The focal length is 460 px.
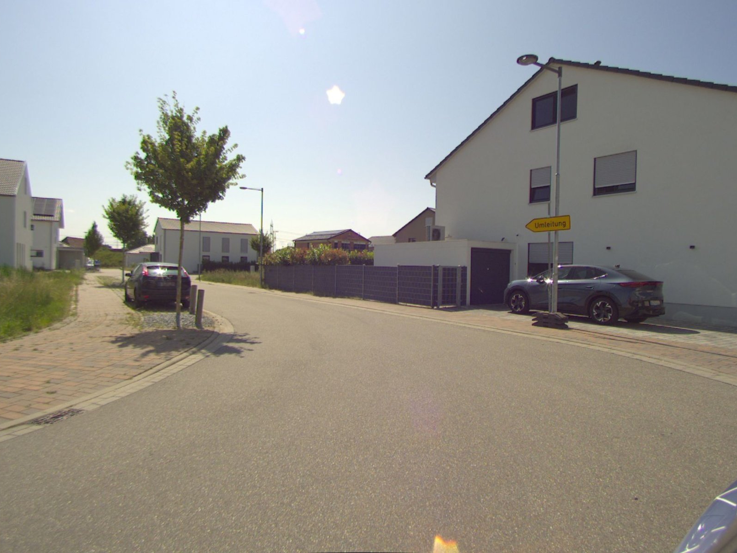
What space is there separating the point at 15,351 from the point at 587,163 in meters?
17.1

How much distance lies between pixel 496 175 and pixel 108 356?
16660mm

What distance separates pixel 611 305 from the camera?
40.4 ft

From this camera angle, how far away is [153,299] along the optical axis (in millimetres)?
15257

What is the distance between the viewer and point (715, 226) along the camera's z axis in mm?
13358

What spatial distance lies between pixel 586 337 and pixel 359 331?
4.90 m

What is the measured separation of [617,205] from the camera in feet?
51.3

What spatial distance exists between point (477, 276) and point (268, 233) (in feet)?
153

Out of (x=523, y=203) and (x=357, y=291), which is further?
(x=357, y=291)

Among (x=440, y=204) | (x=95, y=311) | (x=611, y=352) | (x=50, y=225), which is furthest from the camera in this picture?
(x=50, y=225)

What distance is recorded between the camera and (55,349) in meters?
7.70

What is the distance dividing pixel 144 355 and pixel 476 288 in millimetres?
12853

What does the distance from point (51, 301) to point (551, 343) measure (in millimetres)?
12993

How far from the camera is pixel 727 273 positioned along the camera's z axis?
13114mm

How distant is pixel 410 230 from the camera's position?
65.6 m

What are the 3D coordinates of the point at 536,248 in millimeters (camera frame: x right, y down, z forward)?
(6674, -1076, 18232)

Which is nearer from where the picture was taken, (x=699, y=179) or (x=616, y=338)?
(x=616, y=338)

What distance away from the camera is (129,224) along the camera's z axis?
28038 mm

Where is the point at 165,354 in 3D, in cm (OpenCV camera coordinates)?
(-347, 127, 779)

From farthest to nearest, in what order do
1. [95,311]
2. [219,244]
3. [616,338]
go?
[219,244] > [95,311] > [616,338]

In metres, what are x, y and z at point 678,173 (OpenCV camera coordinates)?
(9.52, -3.03, 14.10)

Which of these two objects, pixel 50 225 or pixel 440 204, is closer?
pixel 440 204

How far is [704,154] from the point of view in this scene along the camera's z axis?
13.5 m
